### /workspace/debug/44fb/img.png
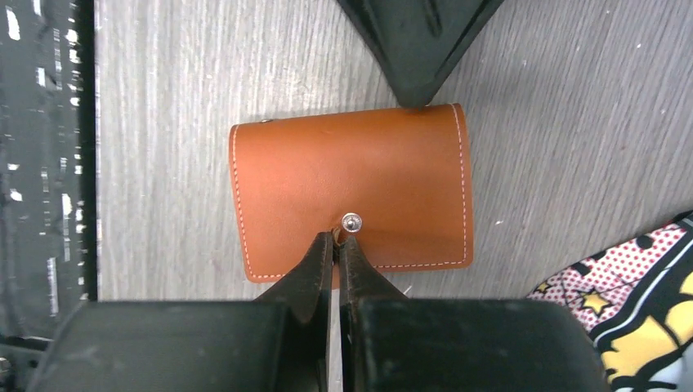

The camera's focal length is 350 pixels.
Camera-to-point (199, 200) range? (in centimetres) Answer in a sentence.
It's about 18.9 cm away.
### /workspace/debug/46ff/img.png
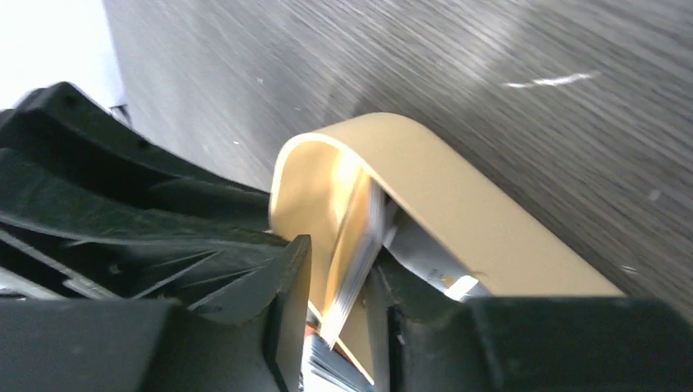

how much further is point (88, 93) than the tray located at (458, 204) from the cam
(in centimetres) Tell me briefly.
By about 41.3 cm.
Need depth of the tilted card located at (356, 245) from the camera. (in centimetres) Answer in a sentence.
The camera is 12.1 cm from the tilted card located at (356, 245).
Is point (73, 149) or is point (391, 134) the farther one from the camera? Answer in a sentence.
Point (73, 149) is more distant.
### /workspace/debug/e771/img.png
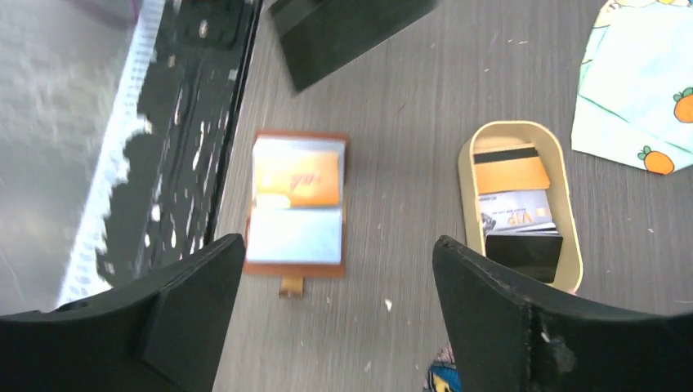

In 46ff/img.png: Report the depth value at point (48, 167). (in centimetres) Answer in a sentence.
The depth is 14.3 cm.
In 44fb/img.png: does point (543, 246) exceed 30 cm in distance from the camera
No
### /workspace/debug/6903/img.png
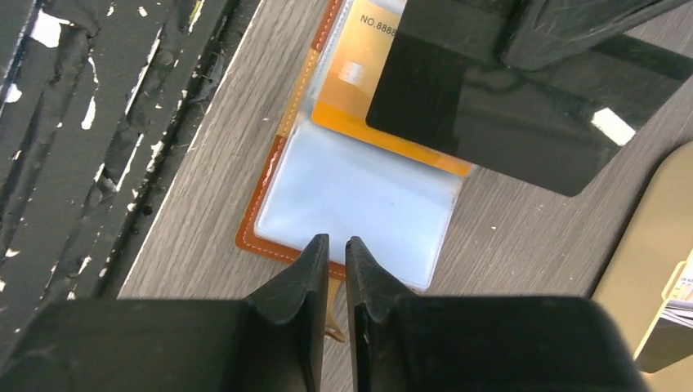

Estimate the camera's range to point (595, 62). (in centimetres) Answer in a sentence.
The depth is 10.4 cm.
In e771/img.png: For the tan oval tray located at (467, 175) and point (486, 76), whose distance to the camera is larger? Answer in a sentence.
Point (486, 76) is further.
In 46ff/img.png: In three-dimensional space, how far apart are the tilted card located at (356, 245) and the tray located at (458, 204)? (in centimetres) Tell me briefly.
About 3.6 cm, straight-line.
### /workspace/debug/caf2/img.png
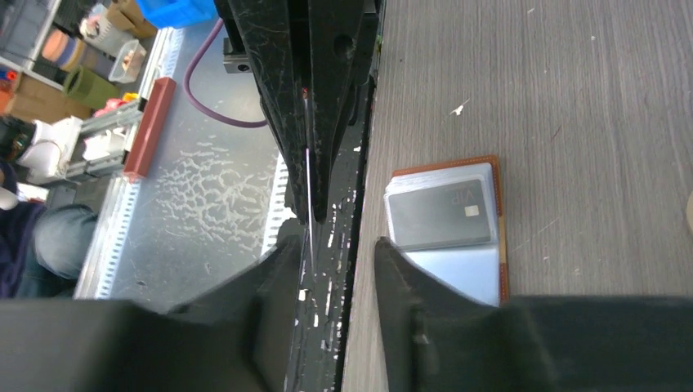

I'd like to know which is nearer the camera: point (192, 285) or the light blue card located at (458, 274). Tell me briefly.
Should be the light blue card located at (458, 274).
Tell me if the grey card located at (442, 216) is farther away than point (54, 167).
No
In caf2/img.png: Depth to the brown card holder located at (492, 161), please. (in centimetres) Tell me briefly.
32.3 cm from the camera.
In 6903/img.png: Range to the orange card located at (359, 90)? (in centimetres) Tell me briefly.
Approximately 15.3 cm.
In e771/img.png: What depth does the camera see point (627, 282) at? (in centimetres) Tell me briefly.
About 39.4 cm.
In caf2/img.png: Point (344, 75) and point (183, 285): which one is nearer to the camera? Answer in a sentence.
I'd say point (344, 75).
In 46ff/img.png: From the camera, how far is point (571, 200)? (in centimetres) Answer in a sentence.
It's roughly 10.8 cm from the lens.
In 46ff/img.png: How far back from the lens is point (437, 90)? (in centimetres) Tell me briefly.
Roughly 12.7 cm from the viewpoint.
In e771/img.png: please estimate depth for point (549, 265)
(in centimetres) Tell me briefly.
Maybe 36.9 cm.
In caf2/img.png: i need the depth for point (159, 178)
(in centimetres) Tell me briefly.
Somewhere near 62.0 cm.
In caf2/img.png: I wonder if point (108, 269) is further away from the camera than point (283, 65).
Yes
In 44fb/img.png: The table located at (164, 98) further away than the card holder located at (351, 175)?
Yes
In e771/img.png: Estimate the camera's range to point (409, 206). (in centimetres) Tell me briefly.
39.3 cm from the camera.
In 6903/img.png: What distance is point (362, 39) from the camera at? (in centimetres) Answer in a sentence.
The camera is 14.5 cm from point (362, 39).
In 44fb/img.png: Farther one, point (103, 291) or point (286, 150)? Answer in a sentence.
I think point (103, 291).
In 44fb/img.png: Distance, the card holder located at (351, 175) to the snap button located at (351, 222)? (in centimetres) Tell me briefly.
2.0 cm or so.
